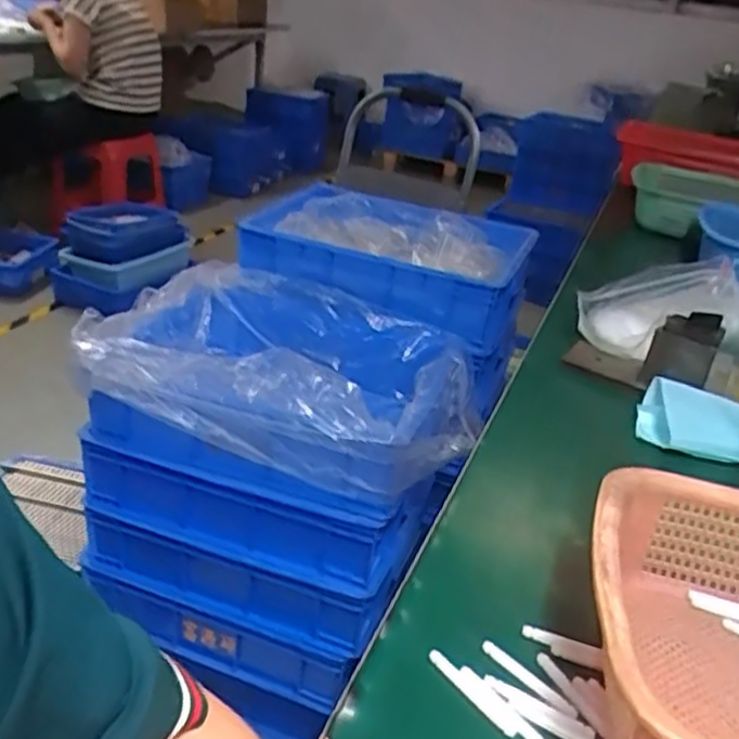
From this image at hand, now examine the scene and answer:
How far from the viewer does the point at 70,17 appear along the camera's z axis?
6.480ft

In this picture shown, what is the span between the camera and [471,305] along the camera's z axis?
1.00 m

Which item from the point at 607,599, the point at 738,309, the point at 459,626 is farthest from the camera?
the point at 738,309

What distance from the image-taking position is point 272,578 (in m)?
0.91

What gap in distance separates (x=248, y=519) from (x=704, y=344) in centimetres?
52.0

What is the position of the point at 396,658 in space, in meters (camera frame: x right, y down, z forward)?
(0.014, 0.152, 0.403)

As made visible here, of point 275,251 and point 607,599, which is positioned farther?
point 275,251

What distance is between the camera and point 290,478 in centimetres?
82.0

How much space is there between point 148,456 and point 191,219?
187.5 centimetres

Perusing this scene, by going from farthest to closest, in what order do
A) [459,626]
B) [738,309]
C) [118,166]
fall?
[118,166] > [738,309] > [459,626]

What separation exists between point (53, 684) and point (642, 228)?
1072mm

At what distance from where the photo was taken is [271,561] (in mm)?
901

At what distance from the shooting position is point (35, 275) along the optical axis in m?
2.18

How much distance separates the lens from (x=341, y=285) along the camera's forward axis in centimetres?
102.8

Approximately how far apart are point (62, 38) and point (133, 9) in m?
0.22

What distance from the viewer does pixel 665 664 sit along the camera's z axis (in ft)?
1.38

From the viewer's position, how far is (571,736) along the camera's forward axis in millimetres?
377

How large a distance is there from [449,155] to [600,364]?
218.5 cm

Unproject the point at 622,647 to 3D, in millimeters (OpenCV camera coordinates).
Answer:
(106, 117, 321)

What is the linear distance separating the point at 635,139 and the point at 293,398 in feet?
2.41

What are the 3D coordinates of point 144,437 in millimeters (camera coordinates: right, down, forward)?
(-252, 76, 856)

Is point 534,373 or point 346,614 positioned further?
point 346,614

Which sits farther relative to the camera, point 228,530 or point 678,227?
point 678,227
